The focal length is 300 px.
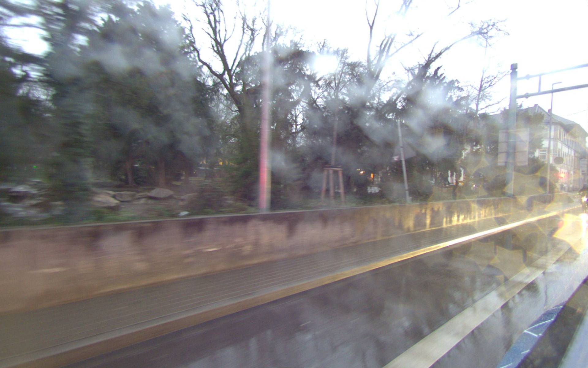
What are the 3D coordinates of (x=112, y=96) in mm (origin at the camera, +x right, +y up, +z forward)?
(-3726, 1691, 6397)

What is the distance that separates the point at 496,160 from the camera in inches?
812

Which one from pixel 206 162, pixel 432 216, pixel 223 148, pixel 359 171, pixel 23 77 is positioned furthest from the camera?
pixel 206 162

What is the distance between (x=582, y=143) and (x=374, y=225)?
95577 mm

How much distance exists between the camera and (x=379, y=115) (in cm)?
1283

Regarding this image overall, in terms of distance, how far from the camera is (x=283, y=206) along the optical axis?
9455 mm

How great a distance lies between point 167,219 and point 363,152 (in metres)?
10.2

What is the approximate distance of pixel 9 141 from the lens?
13.1ft

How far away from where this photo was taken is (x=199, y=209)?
6710 mm

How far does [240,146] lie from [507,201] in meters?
12.1

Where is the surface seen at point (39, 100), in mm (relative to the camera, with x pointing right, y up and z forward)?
(-4873, 1492, 5916)

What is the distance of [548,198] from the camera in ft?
63.2

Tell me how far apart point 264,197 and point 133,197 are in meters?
10.5

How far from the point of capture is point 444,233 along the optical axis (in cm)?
833

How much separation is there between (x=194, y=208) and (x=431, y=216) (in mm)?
6559

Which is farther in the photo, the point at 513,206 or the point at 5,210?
the point at 513,206

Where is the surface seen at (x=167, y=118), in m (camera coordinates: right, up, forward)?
(-7.64, 3.75, 19.05)

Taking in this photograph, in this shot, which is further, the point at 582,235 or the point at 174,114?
the point at 174,114

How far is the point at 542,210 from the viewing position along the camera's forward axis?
1578 cm

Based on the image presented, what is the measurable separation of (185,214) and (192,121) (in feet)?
50.0

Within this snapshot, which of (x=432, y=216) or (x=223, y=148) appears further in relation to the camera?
(x=223, y=148)

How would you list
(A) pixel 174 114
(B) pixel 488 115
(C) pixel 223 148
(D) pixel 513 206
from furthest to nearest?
(B) pixel 488 115 → (A) pixel 174 114 → (D) pixel 513 206 → (C) pixel 223 148

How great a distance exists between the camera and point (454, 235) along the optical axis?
787cm
